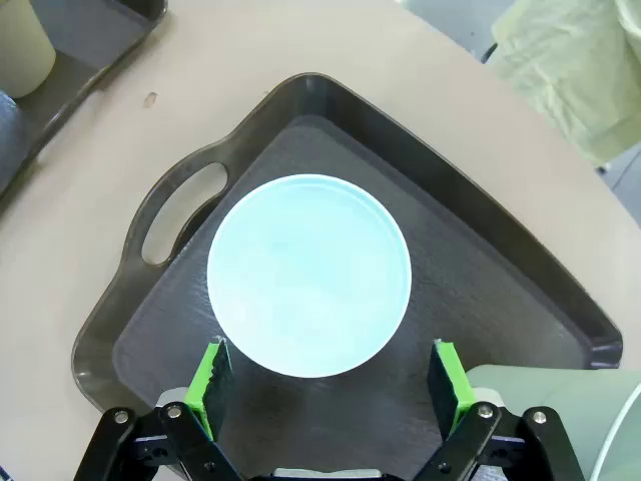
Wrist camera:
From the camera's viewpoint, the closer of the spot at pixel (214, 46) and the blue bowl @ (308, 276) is the blue bowl @ (308, 276).
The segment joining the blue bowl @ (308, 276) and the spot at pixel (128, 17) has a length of 11.8 inches.
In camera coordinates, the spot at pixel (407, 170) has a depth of 10.5 inches.
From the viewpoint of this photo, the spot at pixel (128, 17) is 10.2 inches away.
